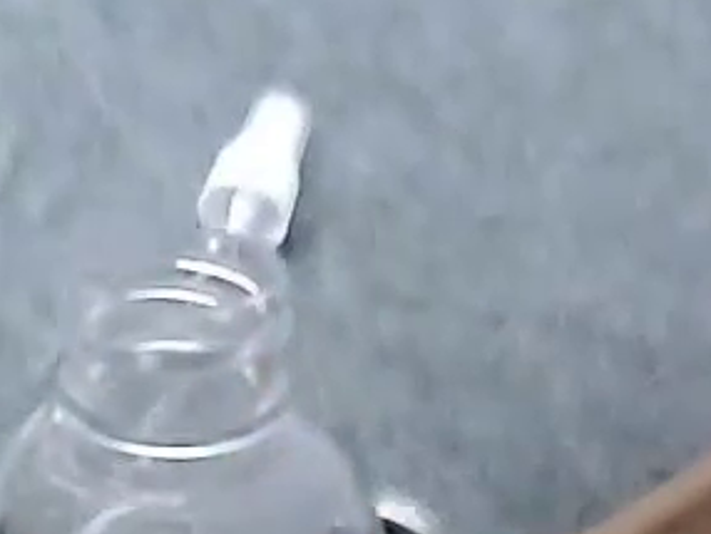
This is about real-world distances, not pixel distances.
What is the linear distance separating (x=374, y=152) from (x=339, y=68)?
0.114 feet

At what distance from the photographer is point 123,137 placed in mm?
314

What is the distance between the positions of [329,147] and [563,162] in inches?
3.14

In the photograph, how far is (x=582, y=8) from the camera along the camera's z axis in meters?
0.426

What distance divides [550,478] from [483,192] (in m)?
0.095

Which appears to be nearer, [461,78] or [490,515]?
[490,515]

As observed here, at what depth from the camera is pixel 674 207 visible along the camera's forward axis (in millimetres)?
378

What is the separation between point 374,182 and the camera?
337 mm

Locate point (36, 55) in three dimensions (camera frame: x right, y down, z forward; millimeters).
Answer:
(-92, -62, 322)

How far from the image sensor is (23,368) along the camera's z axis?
26.2 centimetres

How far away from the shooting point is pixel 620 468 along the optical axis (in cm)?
30.6

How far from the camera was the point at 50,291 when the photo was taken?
0.908 feet

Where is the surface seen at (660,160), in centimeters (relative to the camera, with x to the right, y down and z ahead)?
(9.9, -3.5, 38.9)

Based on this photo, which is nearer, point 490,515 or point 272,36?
point 490,515

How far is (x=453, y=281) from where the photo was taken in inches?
12.78

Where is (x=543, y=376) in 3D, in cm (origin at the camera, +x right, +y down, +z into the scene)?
(5.1, 3.0, 31.6)

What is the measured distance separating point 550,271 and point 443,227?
3.4 centimetres

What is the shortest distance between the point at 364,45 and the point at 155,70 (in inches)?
2.89

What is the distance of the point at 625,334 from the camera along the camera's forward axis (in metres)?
0.336

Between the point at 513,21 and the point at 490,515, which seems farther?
the point at 513,21

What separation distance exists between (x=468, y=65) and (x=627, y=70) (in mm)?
64
